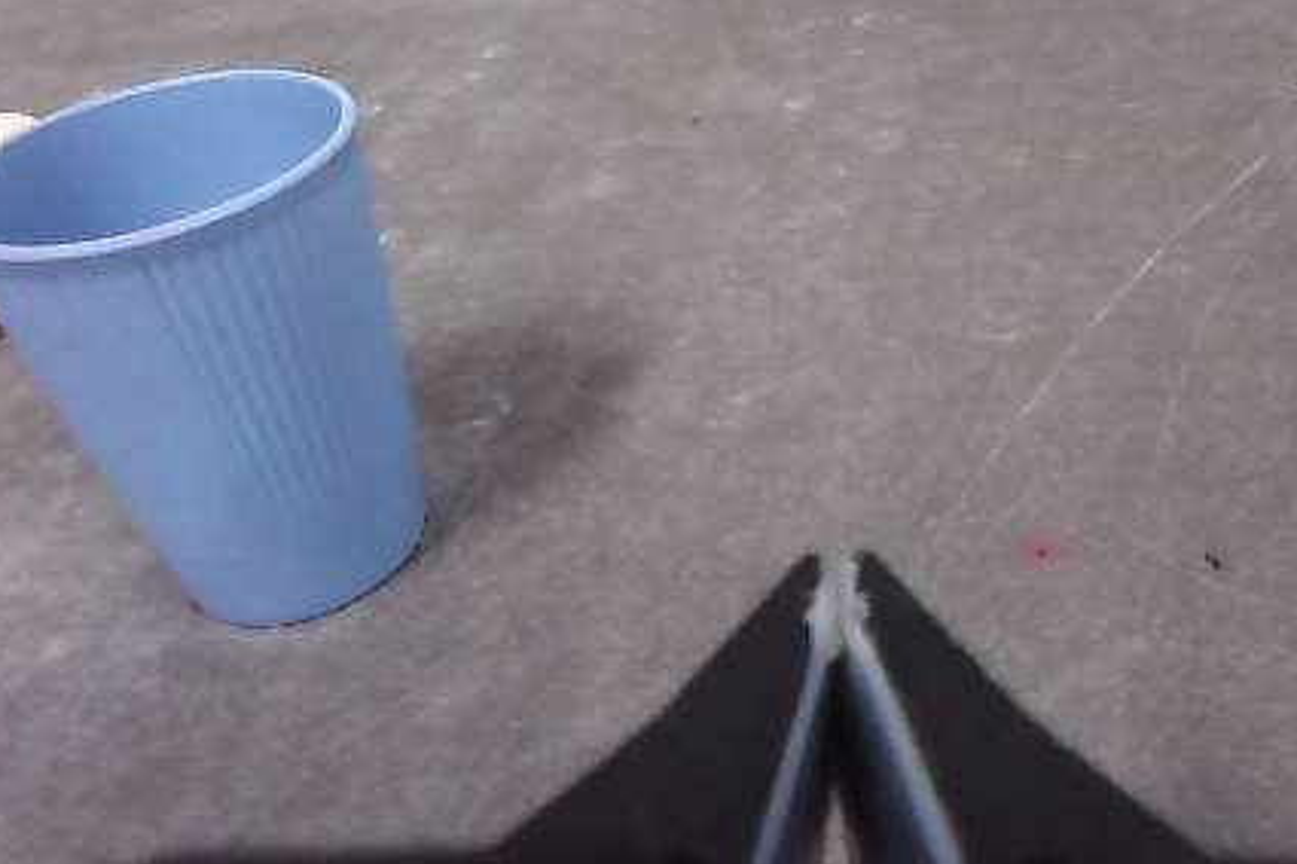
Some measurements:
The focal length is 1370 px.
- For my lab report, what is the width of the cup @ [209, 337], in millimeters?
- 69 mm
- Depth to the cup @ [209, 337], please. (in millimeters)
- 253 mm
